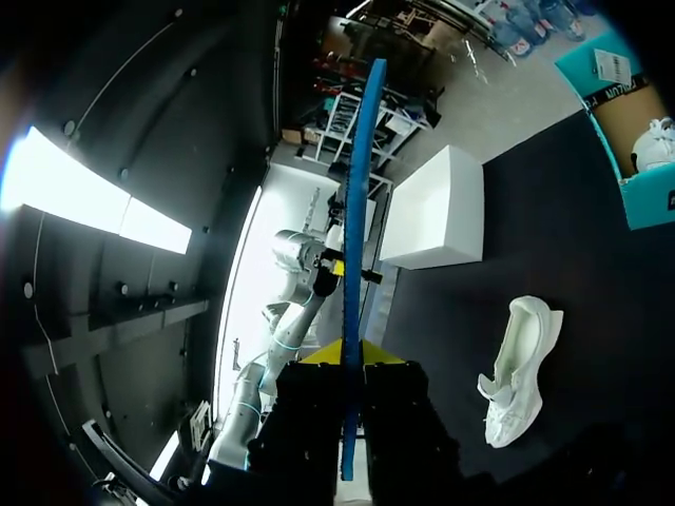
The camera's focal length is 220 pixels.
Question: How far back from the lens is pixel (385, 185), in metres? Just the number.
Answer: 3.958

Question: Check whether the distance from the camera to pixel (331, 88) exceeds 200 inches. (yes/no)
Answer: no

